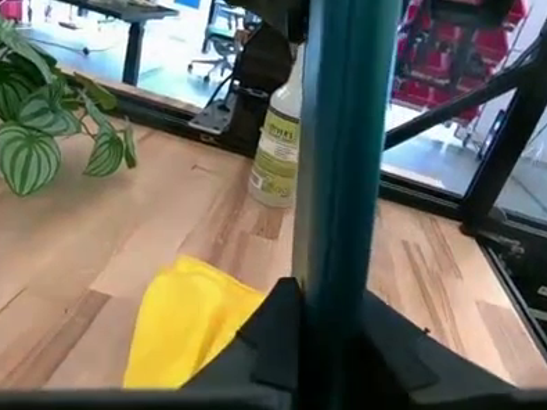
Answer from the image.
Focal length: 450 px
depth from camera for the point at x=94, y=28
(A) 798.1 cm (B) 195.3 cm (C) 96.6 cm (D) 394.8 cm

(D) 394.8 cm

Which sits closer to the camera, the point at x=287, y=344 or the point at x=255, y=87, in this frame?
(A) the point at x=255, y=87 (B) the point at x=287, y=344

(B) the point at x=287, y=344

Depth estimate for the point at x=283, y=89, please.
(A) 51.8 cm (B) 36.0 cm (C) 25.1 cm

(A) 51.8 cm

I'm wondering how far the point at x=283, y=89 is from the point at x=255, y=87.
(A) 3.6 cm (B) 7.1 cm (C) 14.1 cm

(C) 14.1 cm

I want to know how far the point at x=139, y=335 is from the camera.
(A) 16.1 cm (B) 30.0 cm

(B) 30.0 cm

